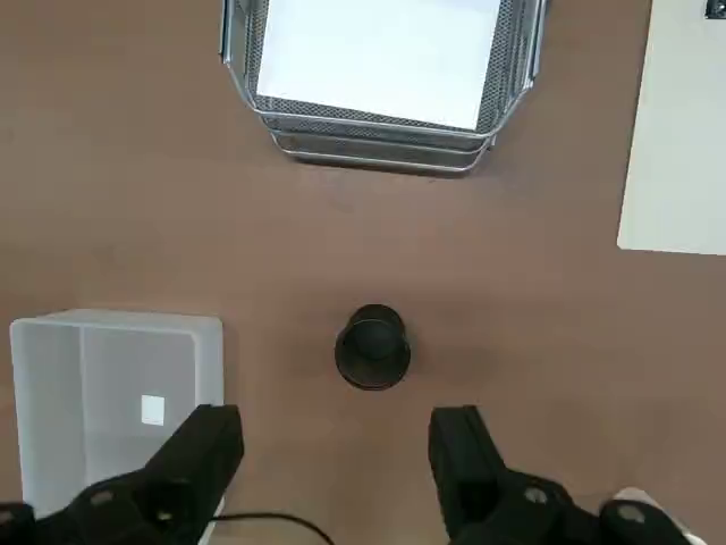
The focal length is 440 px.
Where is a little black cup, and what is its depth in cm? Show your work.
Position in the image: (372, 346)
Endpoints: (373, 304), (373, 390)
Size in the image = 390 - 304 = 86 px
True size: about 11.3 cm
Distance from the camera = focal length * true size / size in the image = 440 * 11.3 / 86 = 57.8 cm
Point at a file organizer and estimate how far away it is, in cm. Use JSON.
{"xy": [374, 142], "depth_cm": 47.1}
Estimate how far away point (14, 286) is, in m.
0.637
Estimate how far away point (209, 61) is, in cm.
57.3
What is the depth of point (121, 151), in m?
0.597
